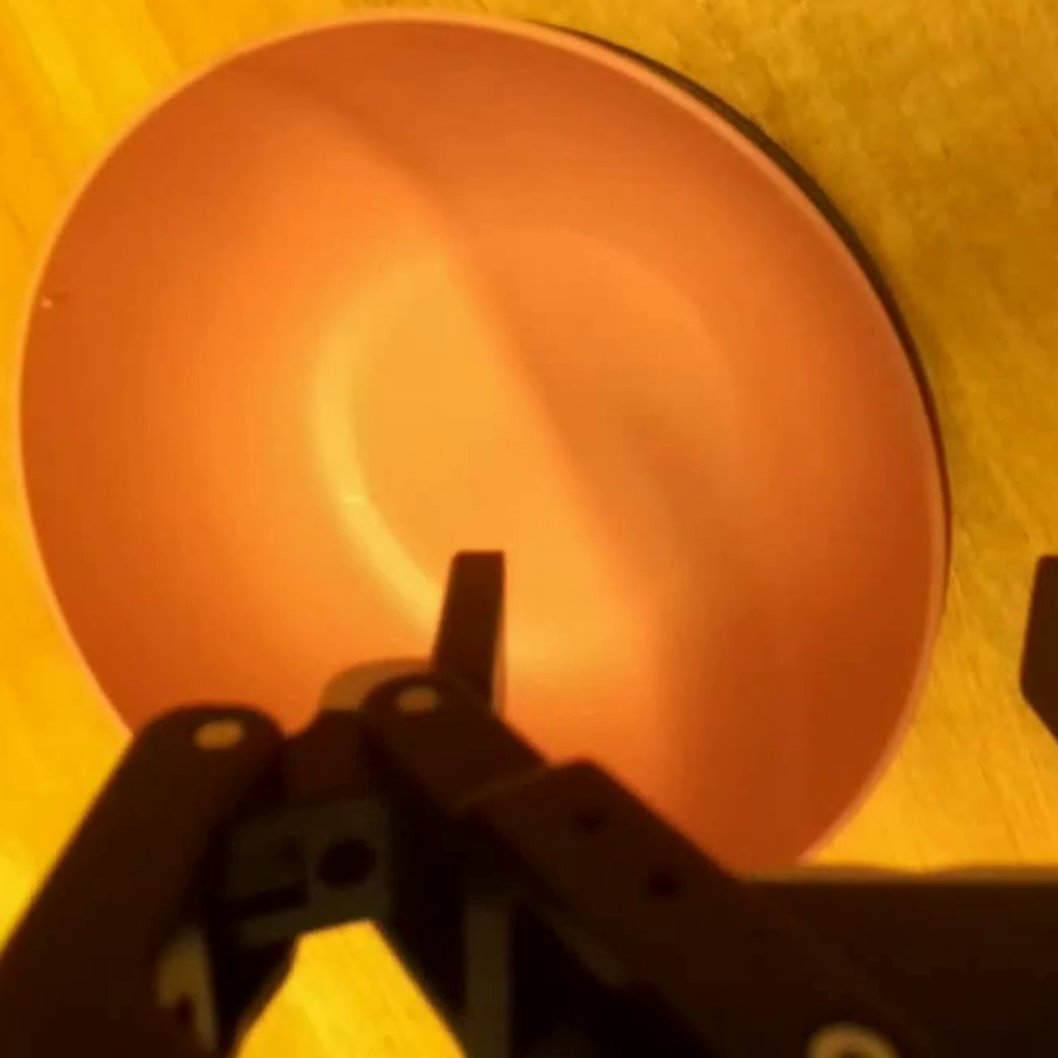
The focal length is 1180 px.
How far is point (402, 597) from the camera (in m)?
0.29
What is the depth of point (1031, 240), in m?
0.23
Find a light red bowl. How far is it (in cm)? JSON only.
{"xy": [455, 312], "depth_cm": 27.0}
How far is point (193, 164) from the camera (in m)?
0.22
